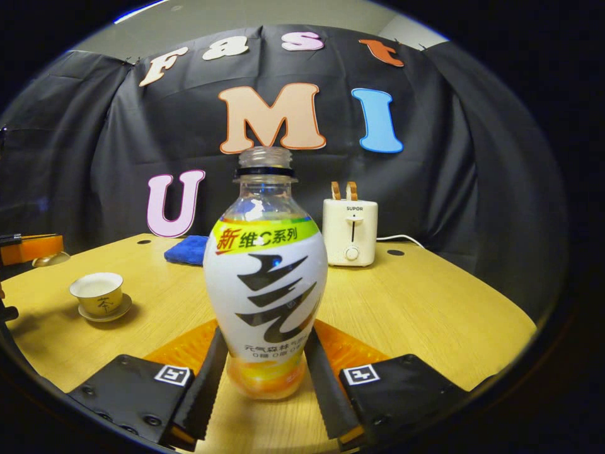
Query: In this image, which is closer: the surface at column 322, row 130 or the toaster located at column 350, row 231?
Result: The toaster located at column 350, row 231
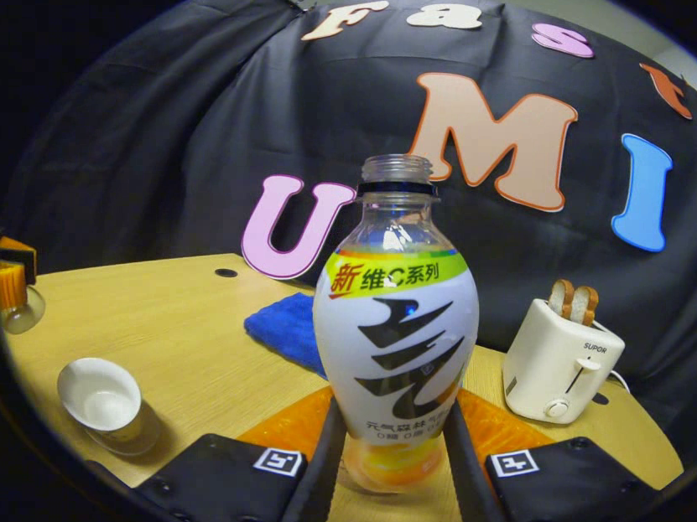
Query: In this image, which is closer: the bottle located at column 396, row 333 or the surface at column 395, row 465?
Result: The bottle located at column 396, row 333
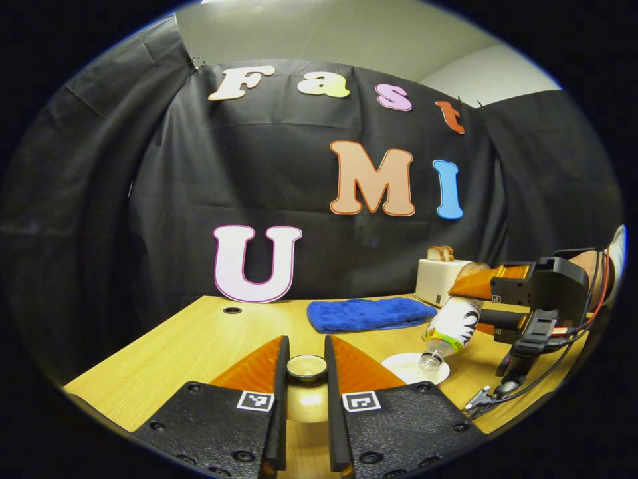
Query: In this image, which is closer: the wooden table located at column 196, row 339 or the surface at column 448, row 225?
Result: The wooden table located at column 196, row 339
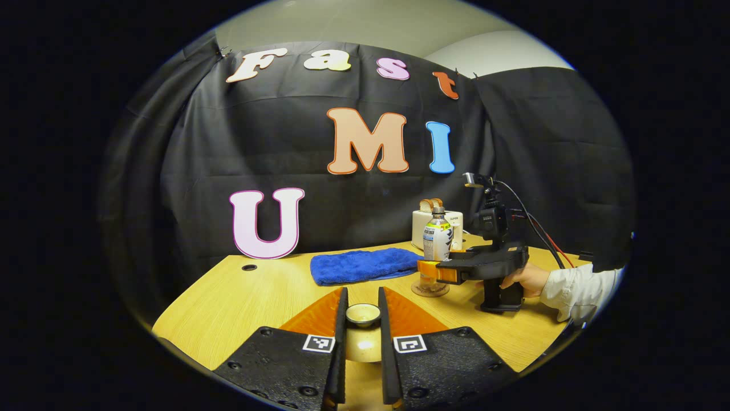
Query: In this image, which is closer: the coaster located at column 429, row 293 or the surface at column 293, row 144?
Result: The coaster located at column 429, row 293
